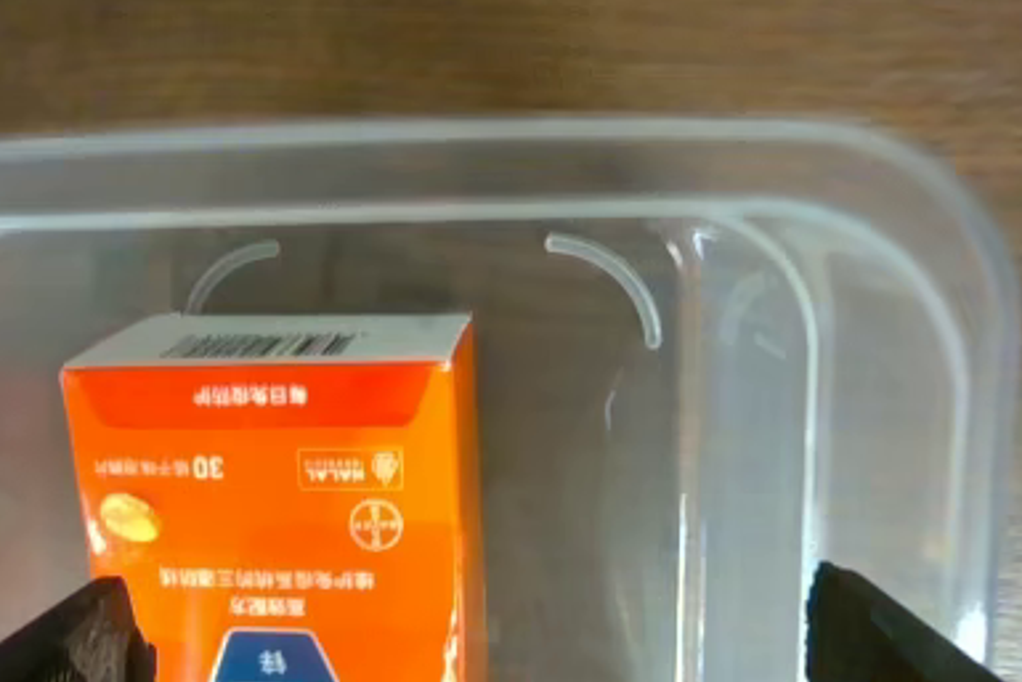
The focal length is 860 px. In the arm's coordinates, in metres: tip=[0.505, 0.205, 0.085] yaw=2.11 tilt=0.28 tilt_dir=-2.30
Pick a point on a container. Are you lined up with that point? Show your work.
Container: pixel (731, 282)
Spot straight below the gripper: (477, 407)
Gap right in the picture ≈ 0.051 m
Gap up in the picture ≈ 0.028 m
Picture right, in the arm's axes = (cos(yaw), sin(yaw)) = (cos(2.11), sin(2.11)) = (-0.513, 0.858)
Picture up, in the arm's axes = (-sin(yaw), cos(yaw)) = (-0.858, -0.513)
Move = gap right · picture right + gap up · picture up = 0.051 · (-0.513, 0.858) + 0.028 · (-0.858, -0.513) = (-0.050, 0.029) m
New position = tip + move = (0.505, 0.205) + (-0.050, 0.029) = (0.455, 0.234) m
Length of the move = √((-0.050)² + 0.029²) = 0.058 m
Lined up (within 0.02 m)? 0.058 ≥ 0.02, so no
